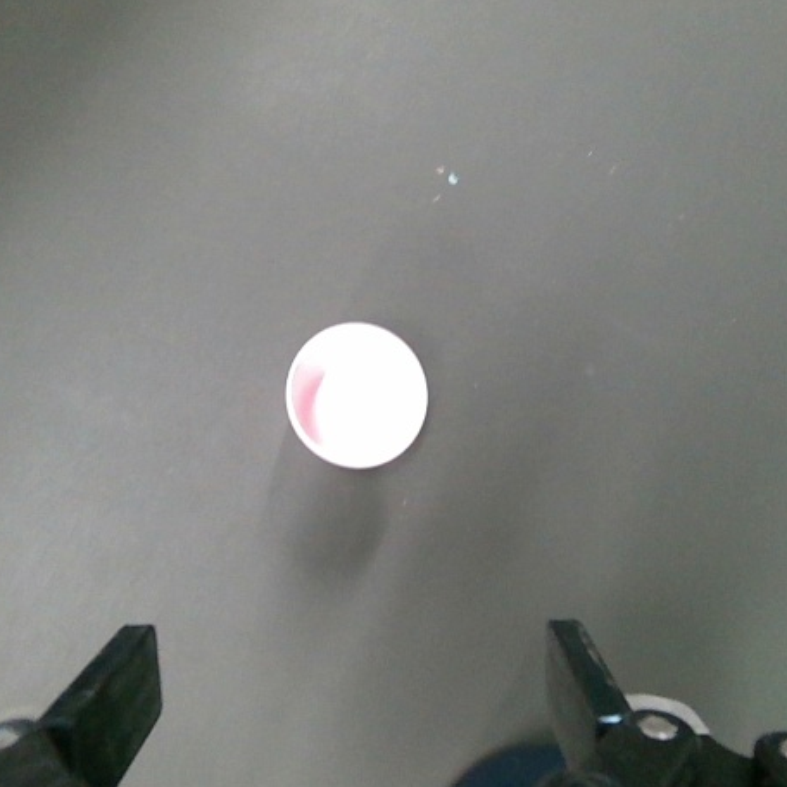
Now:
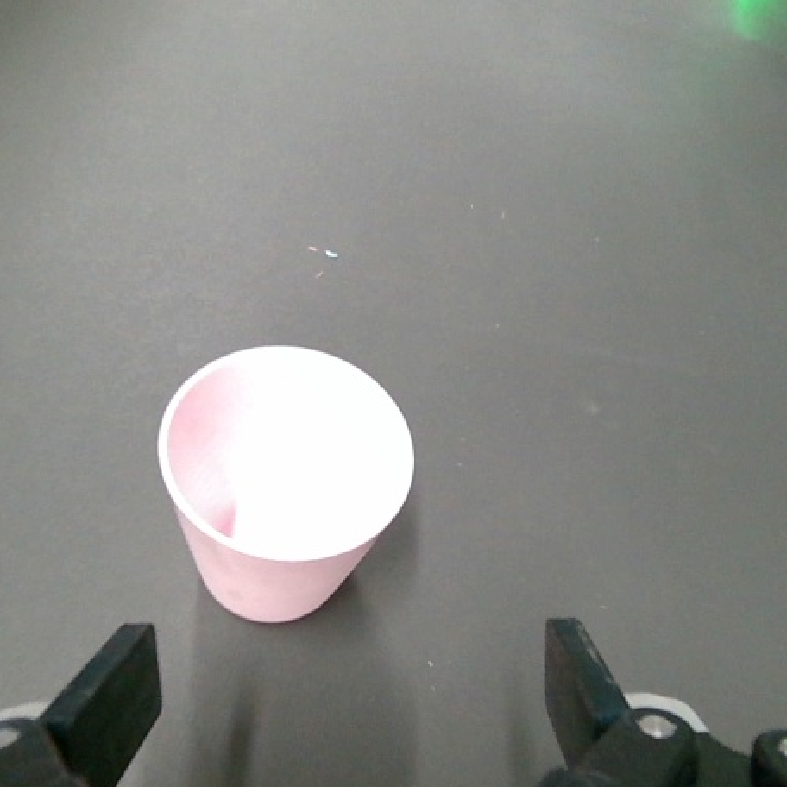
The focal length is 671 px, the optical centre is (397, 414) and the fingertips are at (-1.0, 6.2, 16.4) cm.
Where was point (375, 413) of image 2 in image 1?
[406, 373]
